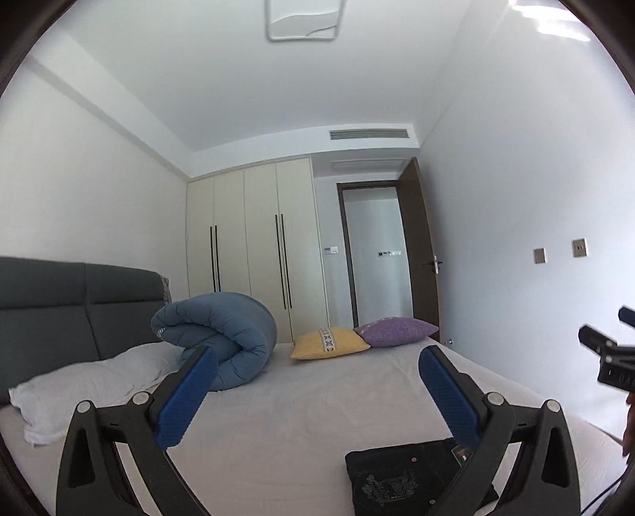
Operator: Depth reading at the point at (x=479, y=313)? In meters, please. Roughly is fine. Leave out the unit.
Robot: 1.8
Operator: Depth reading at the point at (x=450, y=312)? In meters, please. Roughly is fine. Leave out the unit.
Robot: 2.3
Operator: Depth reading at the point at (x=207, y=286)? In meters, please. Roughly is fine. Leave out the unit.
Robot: 2.8
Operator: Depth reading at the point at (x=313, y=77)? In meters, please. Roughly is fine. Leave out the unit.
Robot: 1.8
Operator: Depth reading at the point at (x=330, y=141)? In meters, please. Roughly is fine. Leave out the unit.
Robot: 2.7
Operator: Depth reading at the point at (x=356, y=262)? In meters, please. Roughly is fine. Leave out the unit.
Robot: 3.7
